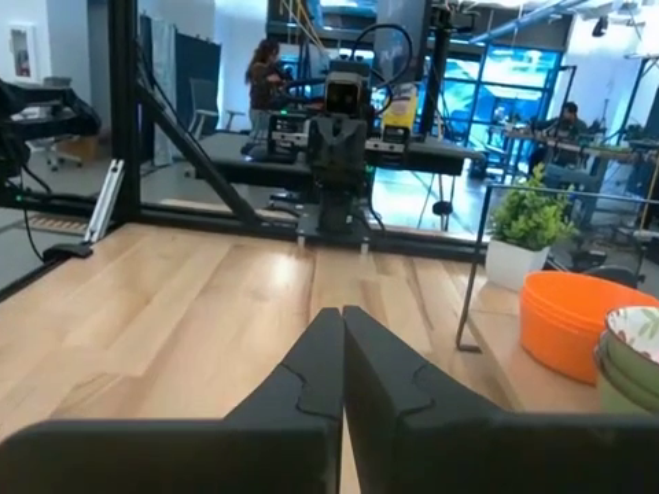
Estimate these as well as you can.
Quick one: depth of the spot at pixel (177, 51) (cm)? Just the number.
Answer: 425.8
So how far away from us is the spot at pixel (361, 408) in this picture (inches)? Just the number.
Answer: 3.2
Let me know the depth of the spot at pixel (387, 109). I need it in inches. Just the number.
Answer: 53.4
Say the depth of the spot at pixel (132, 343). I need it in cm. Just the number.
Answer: 41.7
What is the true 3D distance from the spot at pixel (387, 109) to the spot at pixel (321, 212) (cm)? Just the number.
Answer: 71.8
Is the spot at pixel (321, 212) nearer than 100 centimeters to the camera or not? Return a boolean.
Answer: true
